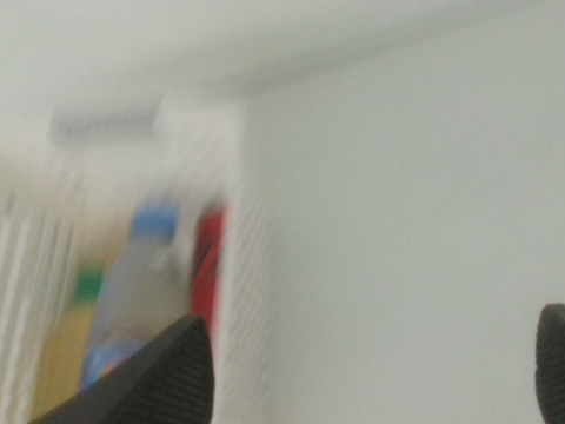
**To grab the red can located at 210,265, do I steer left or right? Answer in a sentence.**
For the red can located at 210,265, it's left.

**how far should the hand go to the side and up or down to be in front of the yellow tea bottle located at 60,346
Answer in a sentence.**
Adjust 22.5 centimeters to the left and 16.9 centimeters down.

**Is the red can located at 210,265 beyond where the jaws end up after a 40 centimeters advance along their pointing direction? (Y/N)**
N

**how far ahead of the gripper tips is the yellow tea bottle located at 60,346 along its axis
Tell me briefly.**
23.6 centimeters forward.

